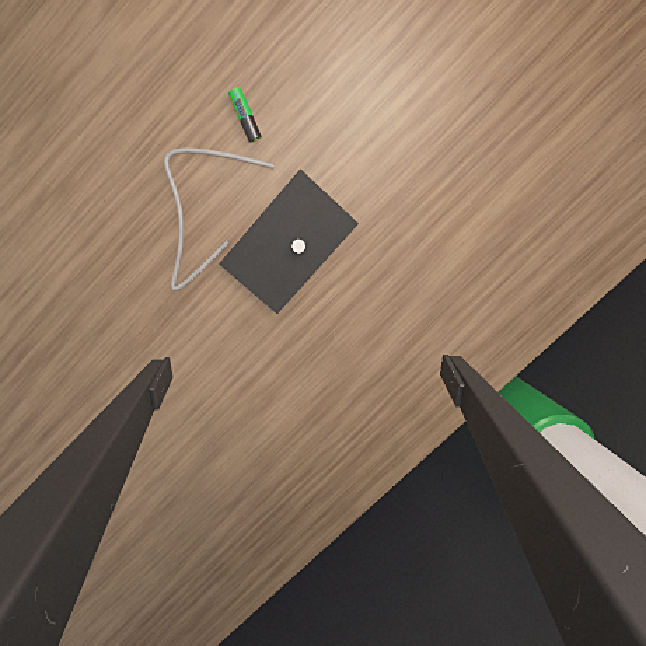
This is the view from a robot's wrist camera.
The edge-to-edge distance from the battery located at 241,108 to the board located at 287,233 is 5.0 cm.
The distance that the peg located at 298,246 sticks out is 1.4 cm.
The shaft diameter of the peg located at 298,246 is 1.3 cm.
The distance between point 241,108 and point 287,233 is 12.9 cm.
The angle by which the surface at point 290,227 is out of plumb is 90°.
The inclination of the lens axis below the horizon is 77°.
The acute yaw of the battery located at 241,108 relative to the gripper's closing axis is 68°.
